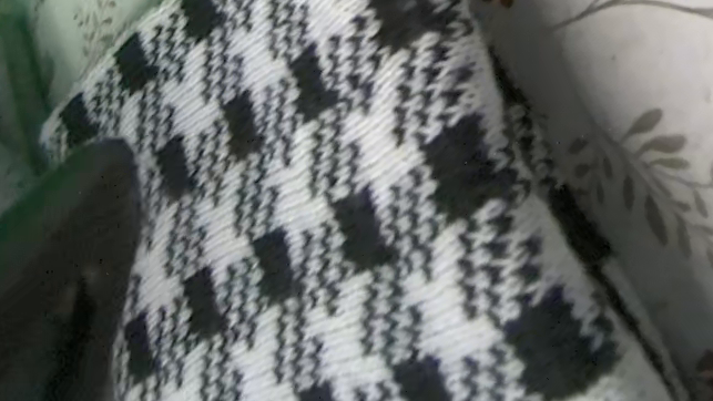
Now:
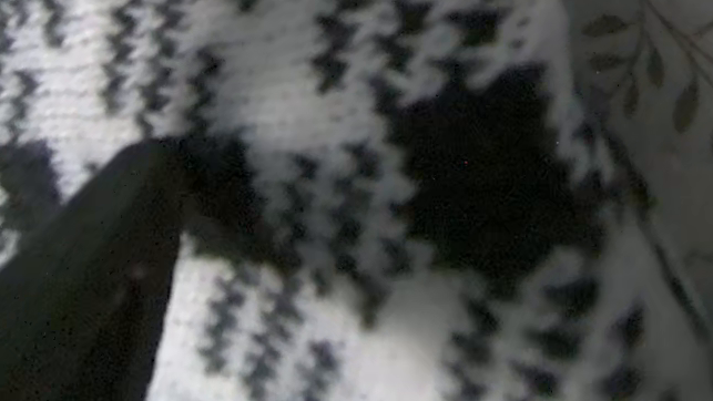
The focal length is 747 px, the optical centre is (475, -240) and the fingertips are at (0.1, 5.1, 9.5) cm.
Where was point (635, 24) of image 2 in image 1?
[591, 141]
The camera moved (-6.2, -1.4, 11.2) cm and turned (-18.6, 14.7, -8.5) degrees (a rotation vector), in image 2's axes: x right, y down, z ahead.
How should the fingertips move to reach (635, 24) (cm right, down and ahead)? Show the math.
In image 1: (591, 141)
Lens distortion: small
Corrected for the turn = (591, 141) rotated by (18.6, -14.7, 8.5) degrees = (360, -132)
Shift in x = 360 - 635 = -275 px
Pixels from centre = 360 - 475 = -115 px
Depth = (focal length * move right - pixels from centre * move ahead) / shift = (747 * (-6.2) - (-115) * 11.2) / (-275) = (-4631.4 - (-1288)) / (-275) = -3343.4 / (-275) = 12.2 cm
Right of the camera ~ 2.6 cm
Down from the camera ~ 4.0 cm
Offset = (right, down, depth) - fingertips = (2.6, 4.0, 12.2) - (0.1, 5.1, 9.5) = (2.5, -1.1, 2.7) cm
If I closed now, would that point be between the fingertips? no
